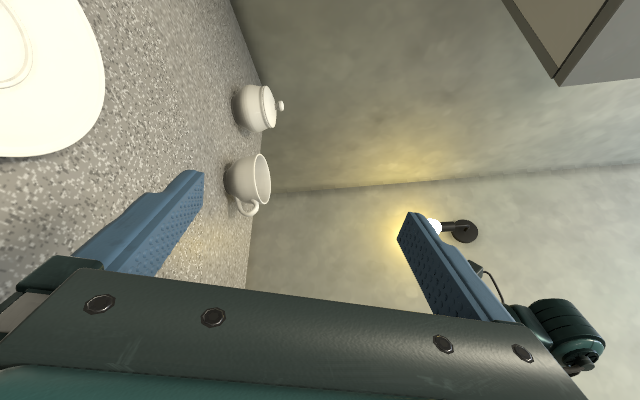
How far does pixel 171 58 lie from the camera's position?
347 millimetres

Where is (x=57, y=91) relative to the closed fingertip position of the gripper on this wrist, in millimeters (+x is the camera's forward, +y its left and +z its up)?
(40, 177, 80)

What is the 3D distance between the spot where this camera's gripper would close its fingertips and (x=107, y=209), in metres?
0.20

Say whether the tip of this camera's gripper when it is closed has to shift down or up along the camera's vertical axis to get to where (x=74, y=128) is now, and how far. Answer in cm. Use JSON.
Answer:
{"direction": "up", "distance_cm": 5.5}

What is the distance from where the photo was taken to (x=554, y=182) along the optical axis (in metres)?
1.08

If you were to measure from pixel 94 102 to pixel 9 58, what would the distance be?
4.7 centimetres

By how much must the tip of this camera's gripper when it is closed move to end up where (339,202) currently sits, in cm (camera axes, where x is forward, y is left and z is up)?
(101.3, -8.9, -0.6)

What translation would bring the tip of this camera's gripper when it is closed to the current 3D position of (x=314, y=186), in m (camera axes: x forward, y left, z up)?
(1.031, 0.017, 0.063)

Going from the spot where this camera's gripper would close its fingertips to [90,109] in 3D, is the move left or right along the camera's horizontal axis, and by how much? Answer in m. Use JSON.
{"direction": "left", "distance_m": 0.167}

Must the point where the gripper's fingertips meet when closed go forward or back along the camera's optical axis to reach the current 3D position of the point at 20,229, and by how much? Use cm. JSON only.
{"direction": "forward", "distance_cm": 2.2}

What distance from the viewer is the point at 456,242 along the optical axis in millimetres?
1020

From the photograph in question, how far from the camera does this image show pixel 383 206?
1.13m

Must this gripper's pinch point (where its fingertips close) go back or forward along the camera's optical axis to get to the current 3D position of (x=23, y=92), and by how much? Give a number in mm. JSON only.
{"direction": "forward", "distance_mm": 23}

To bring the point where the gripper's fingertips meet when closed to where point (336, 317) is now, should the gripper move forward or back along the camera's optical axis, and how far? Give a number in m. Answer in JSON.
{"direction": "back", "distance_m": 0.091}

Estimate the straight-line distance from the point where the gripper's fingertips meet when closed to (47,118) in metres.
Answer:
0.19

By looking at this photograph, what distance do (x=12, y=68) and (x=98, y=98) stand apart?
0.05 metres

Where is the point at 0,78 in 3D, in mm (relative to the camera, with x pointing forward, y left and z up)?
(166, 192, 73)

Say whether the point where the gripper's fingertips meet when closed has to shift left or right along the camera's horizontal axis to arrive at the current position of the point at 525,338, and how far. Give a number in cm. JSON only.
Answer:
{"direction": "right", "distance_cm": 5.9}

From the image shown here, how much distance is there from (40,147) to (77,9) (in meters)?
0.11

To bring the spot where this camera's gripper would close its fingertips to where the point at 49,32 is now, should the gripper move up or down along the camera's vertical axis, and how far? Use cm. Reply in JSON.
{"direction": "up", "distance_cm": 12.1}
